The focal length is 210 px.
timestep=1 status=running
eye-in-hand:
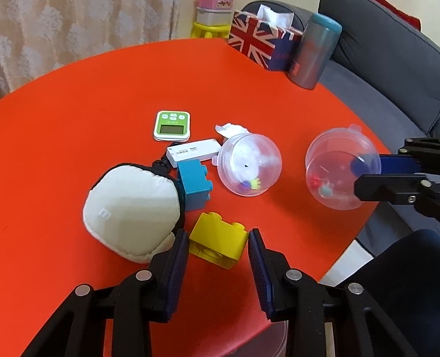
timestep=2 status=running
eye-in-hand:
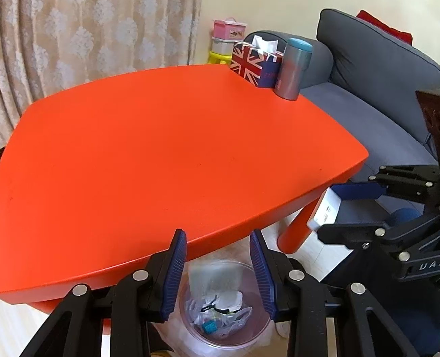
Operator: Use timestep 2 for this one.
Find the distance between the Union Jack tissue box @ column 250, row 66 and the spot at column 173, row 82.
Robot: 215 millimetres.
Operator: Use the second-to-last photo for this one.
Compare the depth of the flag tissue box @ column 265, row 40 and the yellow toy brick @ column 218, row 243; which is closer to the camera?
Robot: The yellow toy brick.
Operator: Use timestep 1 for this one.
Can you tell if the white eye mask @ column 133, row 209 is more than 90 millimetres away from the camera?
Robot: Yes.
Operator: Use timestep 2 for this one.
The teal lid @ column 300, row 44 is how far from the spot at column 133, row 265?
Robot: 518 millimetres.
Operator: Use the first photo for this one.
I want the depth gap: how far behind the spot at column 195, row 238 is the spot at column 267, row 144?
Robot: 67 millimetres.
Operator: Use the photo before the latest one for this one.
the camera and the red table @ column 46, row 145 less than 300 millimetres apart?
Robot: Yes.
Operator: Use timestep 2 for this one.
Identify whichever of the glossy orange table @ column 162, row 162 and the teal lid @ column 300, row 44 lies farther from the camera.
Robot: The teal lid.
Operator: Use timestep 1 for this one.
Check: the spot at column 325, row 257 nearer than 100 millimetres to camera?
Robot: No.
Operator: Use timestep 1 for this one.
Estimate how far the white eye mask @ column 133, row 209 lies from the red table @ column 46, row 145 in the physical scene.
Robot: 162 millimetres.
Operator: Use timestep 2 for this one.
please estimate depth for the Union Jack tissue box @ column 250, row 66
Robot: 506 millimetres.
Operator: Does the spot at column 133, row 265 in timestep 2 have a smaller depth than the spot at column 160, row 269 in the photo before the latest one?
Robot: No.
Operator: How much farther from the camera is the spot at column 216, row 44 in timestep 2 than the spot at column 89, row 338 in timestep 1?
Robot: 1341 millimetres.
